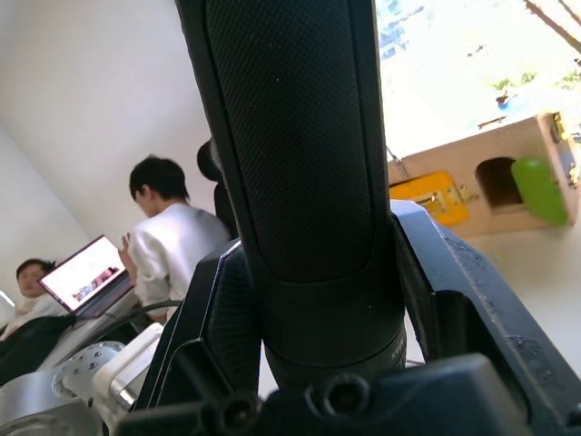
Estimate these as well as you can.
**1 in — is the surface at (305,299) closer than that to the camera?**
no

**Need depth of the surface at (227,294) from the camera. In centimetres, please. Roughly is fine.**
It's roughly 7 cm from the lens.

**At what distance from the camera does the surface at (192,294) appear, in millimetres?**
71 mm, roughly.

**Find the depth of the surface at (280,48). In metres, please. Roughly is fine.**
Maybe 0.05 m.

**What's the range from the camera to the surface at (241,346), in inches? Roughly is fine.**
It's 3 in away.

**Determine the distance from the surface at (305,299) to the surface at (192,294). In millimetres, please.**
Around 23 mm.

